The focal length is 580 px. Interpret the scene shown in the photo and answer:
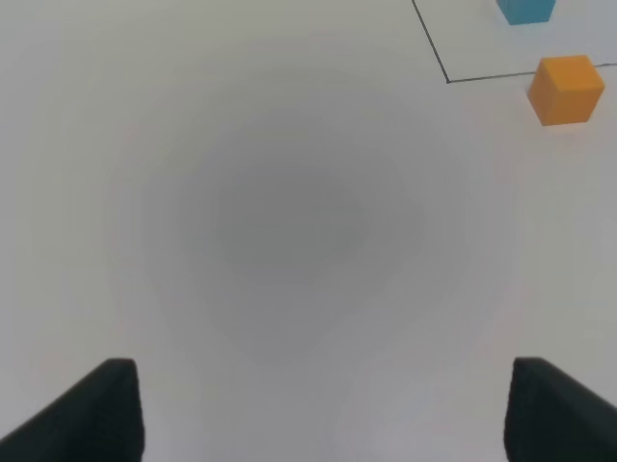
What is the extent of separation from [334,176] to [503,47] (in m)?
0.22

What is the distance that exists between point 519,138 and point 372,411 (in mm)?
260

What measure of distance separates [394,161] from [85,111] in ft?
0.89

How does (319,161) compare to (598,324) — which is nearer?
(598,324)

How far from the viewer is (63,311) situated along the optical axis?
398 millimetres

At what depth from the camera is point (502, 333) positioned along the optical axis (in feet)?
1.24

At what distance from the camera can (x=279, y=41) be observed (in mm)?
563

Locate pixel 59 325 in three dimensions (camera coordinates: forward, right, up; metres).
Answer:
(0.392, -0.164, -0.065)

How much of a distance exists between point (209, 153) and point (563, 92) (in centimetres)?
28.6

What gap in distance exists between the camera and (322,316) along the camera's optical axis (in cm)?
39.0

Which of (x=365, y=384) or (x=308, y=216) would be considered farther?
(x=308, y=216)

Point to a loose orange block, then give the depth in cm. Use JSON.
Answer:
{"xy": [566, 89], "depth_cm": 46.7}

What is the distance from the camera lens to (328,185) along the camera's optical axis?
1.500ft

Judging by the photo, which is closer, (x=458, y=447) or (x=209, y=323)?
(x=458, y=447)

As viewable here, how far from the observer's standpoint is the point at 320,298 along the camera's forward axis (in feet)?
1.31

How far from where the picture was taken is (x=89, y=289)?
1.340ft

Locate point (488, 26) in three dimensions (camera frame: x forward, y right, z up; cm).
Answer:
(56.7, 17.3, 19.3)

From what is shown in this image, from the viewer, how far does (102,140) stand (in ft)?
1.62
